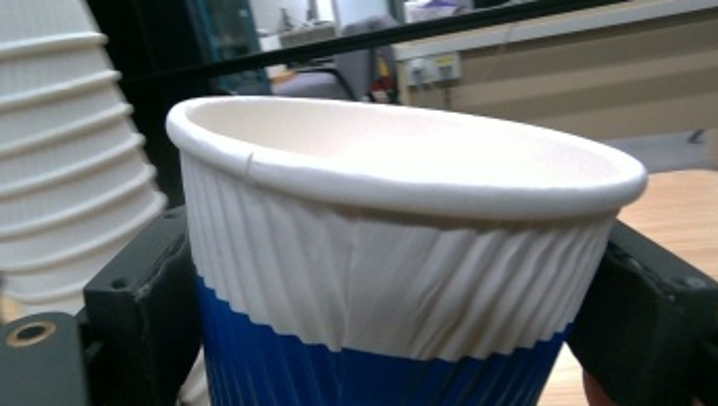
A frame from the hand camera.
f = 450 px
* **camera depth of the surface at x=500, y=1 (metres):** 1.72
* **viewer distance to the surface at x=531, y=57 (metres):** 1.44
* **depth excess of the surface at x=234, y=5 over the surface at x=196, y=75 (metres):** 0.50
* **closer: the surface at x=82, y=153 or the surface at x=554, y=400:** surface at x=82, y=153
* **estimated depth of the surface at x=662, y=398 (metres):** 0.07
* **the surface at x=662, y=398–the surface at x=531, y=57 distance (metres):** 1.53
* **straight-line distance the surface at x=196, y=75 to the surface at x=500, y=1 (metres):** 1.16
